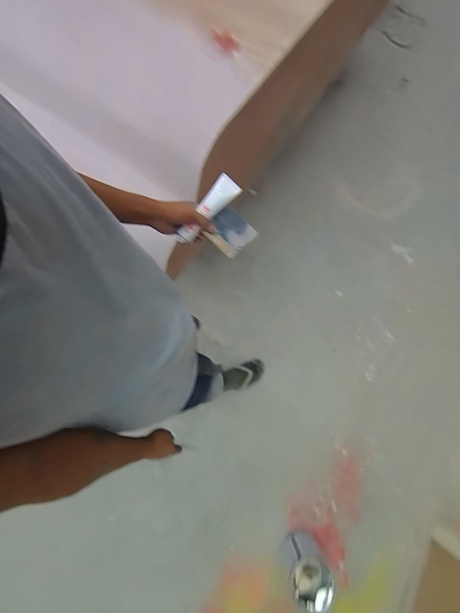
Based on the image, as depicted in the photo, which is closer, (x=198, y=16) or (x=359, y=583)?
(x=198, y=16)

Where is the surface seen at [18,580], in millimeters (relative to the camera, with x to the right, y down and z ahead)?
(-1005, 1301, 1404)

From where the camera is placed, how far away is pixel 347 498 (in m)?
1.25

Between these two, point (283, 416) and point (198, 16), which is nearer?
point (198, 16)

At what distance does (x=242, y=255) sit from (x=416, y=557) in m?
1.42

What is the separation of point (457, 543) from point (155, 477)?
1205 millimetres

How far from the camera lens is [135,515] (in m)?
1.29

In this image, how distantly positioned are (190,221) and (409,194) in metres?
1.51

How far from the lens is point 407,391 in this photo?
135.4cm

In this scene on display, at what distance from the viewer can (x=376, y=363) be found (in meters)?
1.39

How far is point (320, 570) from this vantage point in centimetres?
105.6

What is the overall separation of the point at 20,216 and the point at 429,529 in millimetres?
1608

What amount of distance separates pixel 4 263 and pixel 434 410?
1643mm

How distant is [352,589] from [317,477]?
1.233 feet

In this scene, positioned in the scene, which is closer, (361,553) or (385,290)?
(361,553)

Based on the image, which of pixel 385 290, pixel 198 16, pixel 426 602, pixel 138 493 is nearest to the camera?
pixel 198 16

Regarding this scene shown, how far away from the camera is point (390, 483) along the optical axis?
123.1 cm

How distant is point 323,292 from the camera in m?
1.47

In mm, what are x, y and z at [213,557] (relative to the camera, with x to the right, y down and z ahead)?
(-67, 1030, 1213)

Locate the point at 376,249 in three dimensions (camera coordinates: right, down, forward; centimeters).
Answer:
(77.3, -30.0, 155.5)

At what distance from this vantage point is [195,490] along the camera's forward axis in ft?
4.38

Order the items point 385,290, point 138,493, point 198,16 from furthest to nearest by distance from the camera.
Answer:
point 385,290 > point 138,493 > point 198,16

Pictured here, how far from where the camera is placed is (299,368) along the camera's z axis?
1409 mm
